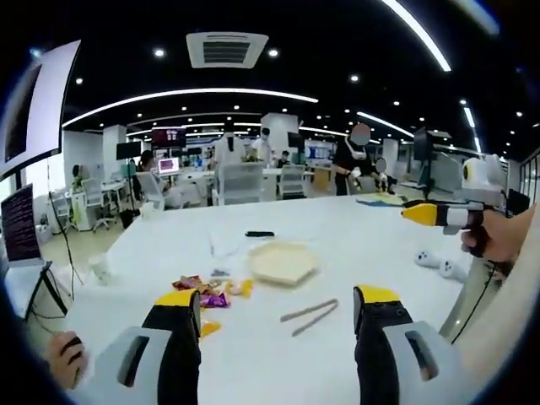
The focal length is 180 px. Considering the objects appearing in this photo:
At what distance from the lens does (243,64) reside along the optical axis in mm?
1997

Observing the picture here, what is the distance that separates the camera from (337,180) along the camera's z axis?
5.343 feet

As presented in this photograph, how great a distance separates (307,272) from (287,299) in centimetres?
10.1

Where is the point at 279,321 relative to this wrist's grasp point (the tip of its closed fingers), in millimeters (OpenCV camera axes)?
(15, 193, 200)

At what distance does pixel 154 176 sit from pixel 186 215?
1.202m

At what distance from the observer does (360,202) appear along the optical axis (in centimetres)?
125.8

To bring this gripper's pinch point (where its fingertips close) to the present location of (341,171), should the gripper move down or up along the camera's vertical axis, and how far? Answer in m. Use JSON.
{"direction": "up", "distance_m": 0.370}

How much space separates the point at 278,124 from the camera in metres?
5.307

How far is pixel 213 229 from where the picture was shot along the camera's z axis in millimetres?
774

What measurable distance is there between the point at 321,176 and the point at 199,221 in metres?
4.151

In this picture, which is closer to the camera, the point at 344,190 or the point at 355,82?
the point at 344,190

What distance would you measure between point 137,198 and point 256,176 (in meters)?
3.418

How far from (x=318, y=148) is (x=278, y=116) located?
1.655 m

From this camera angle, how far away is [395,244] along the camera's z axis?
0.622 m

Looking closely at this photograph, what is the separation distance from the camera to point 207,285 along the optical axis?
1.348ft

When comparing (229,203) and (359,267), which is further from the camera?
(229,203)

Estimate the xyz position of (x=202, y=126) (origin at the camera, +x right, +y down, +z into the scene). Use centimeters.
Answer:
(-232.6, -257.9, 506.6)

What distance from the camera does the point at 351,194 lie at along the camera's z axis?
1.564 m

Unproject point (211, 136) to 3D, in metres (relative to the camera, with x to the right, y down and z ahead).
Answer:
(-2.019, -2.271, 5.227)

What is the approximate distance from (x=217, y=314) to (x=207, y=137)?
584.4 cm

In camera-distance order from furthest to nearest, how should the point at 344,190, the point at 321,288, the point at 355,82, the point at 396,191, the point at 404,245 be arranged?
the point at 355,82
the point at 396,191
the point at 344,190
the point at 404,245
the point at 321,288

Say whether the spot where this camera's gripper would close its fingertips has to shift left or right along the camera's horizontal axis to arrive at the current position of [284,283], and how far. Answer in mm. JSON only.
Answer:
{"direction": "right", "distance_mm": 31}

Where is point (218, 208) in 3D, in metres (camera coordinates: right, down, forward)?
(-0.341, 0.014, 1.078)

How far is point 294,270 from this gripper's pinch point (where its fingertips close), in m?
0.402

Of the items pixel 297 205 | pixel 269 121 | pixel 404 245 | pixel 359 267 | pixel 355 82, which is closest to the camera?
pixel 359 267

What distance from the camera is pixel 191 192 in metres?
2.347

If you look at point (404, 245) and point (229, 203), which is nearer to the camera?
point (404, 245)
